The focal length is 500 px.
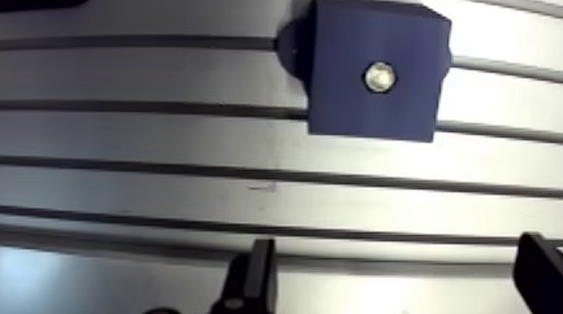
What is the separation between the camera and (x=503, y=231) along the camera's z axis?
1.284 ft

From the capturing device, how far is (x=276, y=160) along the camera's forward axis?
0.37 m

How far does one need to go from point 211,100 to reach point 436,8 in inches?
6.70

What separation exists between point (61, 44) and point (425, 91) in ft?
0.86

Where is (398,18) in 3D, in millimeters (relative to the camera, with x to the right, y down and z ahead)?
(62, -75, 257)

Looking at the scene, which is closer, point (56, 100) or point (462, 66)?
point (462, 66)

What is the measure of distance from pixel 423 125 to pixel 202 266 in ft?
0.72

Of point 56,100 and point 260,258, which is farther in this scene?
point 56,100

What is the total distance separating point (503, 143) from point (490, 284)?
0.436ft

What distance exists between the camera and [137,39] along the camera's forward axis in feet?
1.12

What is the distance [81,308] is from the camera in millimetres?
429

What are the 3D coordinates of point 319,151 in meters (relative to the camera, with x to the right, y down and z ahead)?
(0.028, -0.004, 0.368)

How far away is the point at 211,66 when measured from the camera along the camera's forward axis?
0.34 m

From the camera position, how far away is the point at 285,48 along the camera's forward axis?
1.074ft

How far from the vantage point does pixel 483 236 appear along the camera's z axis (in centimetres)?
39.8

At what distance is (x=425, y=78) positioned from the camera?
10.62 inches

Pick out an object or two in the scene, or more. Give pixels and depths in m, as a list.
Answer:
- dark-blue square block (376, 69): 0.269 m
